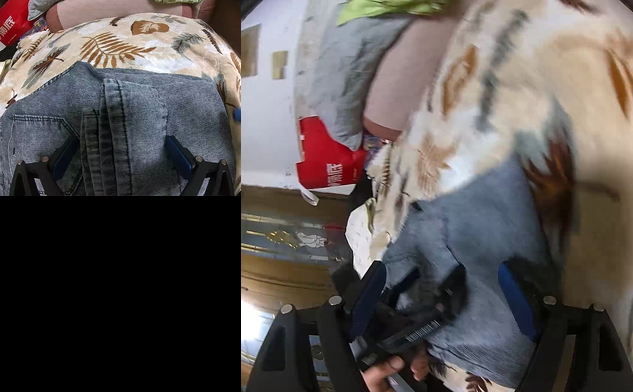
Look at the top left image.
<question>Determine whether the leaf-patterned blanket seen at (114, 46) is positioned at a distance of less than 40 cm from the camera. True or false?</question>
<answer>true</answer>
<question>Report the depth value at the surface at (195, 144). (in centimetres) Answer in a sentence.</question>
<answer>The distance between the lens and the surface at (195, 144) is 9 cm.</answer>
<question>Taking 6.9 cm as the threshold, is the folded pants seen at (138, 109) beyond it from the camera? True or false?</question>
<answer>true</answer>
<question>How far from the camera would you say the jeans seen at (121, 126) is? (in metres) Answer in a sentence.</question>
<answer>Measured from the camera, the jeans seen at (121, 126) is 0.09 m away.</answer>
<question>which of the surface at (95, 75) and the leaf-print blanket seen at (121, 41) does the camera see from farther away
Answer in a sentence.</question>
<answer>Comparing the leaf-print blanket seen at (121, 41) and the surface at (95, 75), the more distant object is the leaf-print blanket seen at (121, 41).</answer>
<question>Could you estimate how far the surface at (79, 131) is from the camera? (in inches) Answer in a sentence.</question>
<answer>Measured from the camera, the surface at (79, 131) is 4 in away.</answer>
